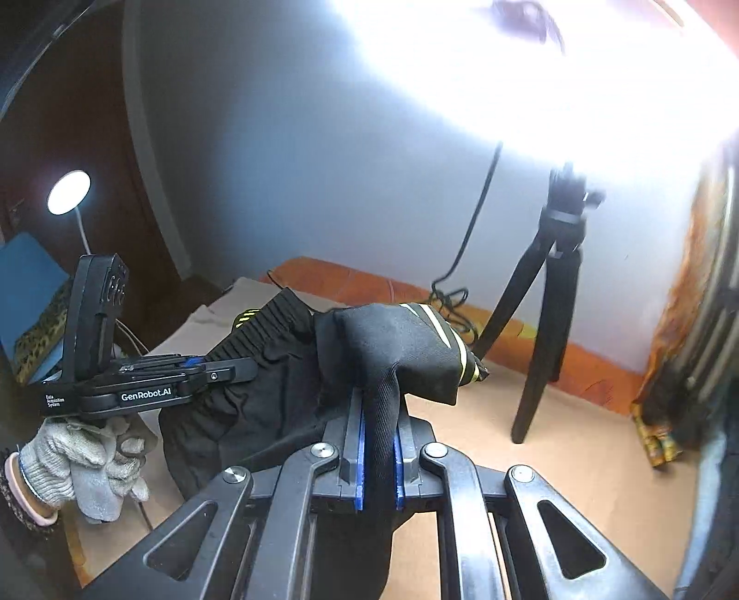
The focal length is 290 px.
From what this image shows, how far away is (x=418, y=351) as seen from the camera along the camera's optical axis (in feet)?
0.37

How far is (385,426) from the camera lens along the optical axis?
0.289ft

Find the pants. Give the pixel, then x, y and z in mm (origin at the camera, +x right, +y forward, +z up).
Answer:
[397,351], at (11, 110, -14)

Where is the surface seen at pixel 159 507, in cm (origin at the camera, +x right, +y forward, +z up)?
(-20.2, 17.0, -18.5)

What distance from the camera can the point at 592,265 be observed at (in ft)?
0.74

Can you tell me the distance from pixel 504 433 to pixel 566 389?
90mm

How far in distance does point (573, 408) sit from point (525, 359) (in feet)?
0.26

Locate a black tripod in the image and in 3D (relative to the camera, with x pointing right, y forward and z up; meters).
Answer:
[545,319], at (0.120, 0.170, -0.003)

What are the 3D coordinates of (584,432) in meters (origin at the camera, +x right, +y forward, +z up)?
(0.200, 0.196, -0.110)

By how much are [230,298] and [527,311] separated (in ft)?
1.54

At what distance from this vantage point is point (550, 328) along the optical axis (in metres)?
0.17

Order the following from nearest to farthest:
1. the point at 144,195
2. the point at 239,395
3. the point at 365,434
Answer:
the point at 365,434
the point at 239,395
the point at 144,195

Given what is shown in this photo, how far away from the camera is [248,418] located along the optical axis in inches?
6.86

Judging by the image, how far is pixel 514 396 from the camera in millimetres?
248

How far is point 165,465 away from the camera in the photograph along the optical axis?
8.21 inches

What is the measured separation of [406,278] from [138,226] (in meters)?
1.22

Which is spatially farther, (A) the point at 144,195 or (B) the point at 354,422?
(A) the point at 144,195

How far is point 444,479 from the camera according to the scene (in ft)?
0.21

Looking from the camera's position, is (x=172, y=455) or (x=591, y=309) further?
(x=591, y=309)
